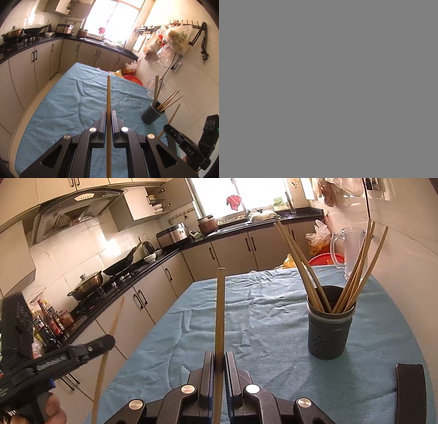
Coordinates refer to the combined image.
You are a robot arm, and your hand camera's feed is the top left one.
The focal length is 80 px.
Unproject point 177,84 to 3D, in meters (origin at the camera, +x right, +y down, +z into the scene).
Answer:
(0.595, -0.060, 0.549)

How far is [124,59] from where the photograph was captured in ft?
4.74

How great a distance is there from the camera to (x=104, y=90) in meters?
0.45

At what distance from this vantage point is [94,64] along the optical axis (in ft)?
4.94

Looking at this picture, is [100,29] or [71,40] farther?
[100,29]

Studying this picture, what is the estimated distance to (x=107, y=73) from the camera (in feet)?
2.00

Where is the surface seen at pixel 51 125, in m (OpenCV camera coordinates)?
(-0.174, 0.104, 0.196)

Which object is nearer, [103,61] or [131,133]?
[131,133]

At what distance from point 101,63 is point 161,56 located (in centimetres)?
107.7

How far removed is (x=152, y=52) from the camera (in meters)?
0.93

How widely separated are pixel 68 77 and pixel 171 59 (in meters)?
0.89

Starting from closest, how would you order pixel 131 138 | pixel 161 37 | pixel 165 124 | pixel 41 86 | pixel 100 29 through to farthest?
pixel 131 138, pixel 165 124, pixel 161 37, pixel 41 86, pixel 100 29

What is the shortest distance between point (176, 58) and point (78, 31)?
1.79 metres

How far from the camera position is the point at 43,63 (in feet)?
2.91

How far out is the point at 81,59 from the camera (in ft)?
4.67

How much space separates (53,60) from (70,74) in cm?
111.6

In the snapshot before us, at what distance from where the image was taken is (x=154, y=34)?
920 mm
